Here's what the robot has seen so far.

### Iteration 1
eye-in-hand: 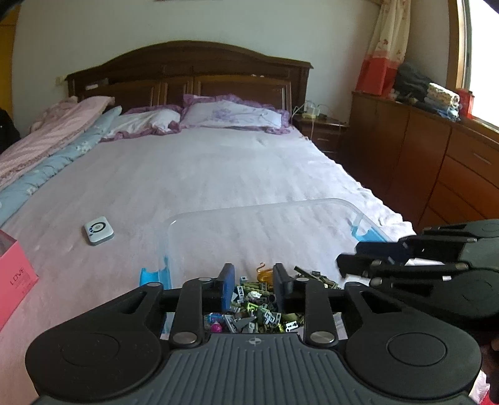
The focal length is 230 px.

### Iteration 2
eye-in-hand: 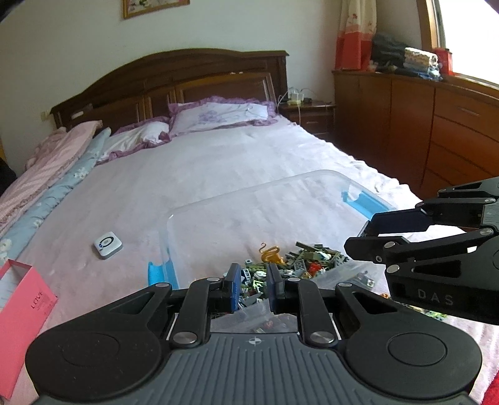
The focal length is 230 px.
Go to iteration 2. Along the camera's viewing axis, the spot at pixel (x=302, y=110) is 1.60 m out.
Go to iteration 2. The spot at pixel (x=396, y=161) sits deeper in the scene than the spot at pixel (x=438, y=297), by 1.29 m.
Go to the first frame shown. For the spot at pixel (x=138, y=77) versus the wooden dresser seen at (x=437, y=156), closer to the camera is the wooden dresser seen at (x=437, y=156).
